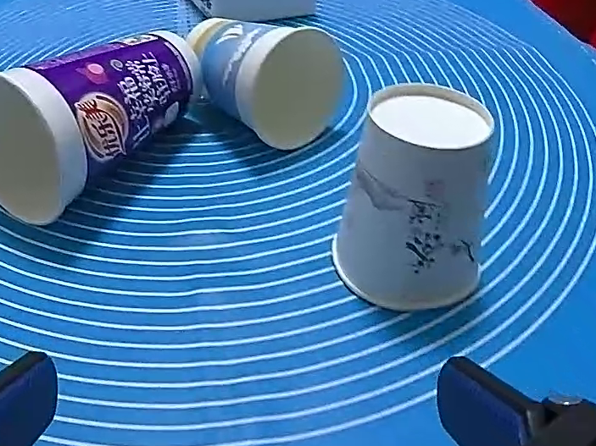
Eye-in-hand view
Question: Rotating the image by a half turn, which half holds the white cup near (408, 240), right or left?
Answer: left

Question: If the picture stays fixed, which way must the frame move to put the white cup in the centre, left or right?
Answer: right

